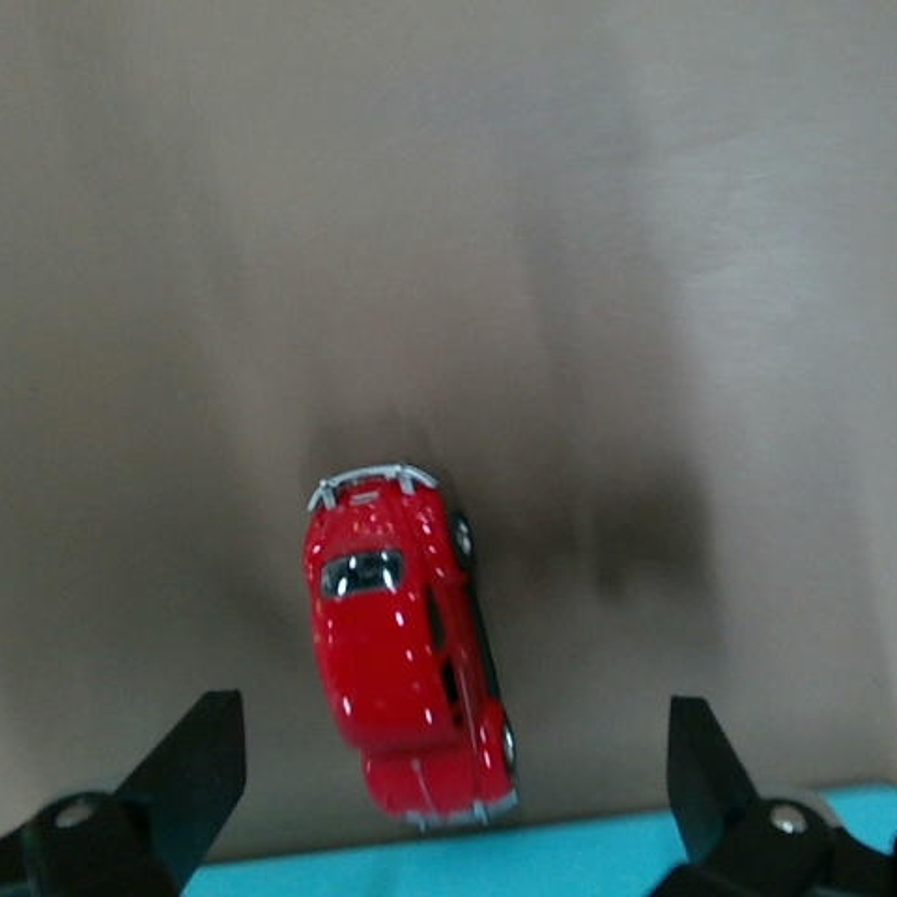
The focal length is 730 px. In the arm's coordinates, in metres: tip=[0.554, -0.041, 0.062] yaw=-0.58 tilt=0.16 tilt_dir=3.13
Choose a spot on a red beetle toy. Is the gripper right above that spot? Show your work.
Red beetle toy: pixel (406, 645)
Spot straight below the gripper: (489, 639)
Gap right in the picture ≈ -0.017 m
Gap up in the picture ≈ 0.009 m
Picture right, in the arm's axes = (cos(yaw), sin(yaw)) = (cos(-0.58), sin(-0.58)) = (0.836, -0.548)
Picture up, in the arm's axes = (-sin(yaw), cos(yaw)) = (0.548, 0.836)
Move = gap right × picture right + gap up × picture up = -0.017 × (0.836, -0.548) + 0.009 × (0.548, 0.836) = (-0.009, 0.017) m
New position = tip + move = (0.554, -0.041) + (-0.009, 0.017) = (0.545, -0.024) m
Length of the move = √((-0.009)² + 0.017²) = 0.019 m
Lined up (within 0.02 m)? 0.019 < 0.02, so yes
